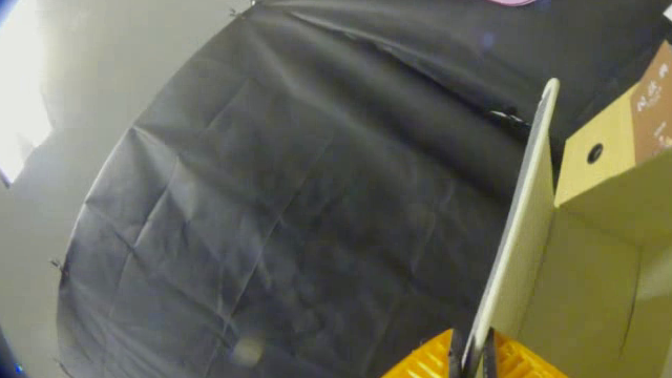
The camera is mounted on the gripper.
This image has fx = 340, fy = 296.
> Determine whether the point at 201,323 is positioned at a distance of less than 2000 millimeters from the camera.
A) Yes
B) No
A
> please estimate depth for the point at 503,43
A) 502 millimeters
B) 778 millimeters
B
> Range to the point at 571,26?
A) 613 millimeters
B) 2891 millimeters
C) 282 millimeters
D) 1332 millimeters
A
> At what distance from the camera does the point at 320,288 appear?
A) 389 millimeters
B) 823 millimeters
B
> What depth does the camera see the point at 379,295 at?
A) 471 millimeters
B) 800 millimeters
B
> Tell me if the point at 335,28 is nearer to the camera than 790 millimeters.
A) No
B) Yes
A
